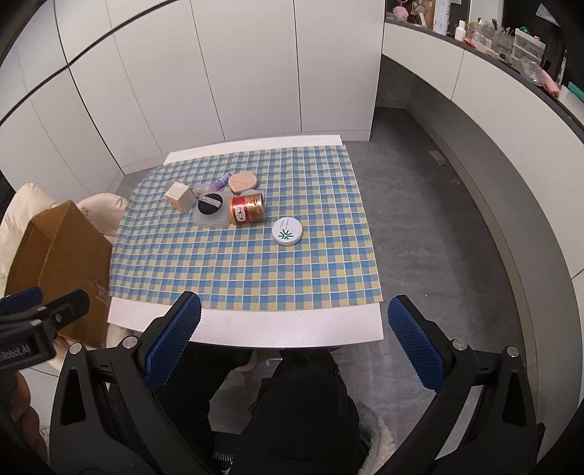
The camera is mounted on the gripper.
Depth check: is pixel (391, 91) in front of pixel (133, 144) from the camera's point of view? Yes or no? No
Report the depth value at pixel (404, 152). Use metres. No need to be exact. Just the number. 1.27
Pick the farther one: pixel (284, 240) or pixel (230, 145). pixel (230, 145)
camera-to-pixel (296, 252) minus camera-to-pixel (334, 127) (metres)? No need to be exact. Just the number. -0.84
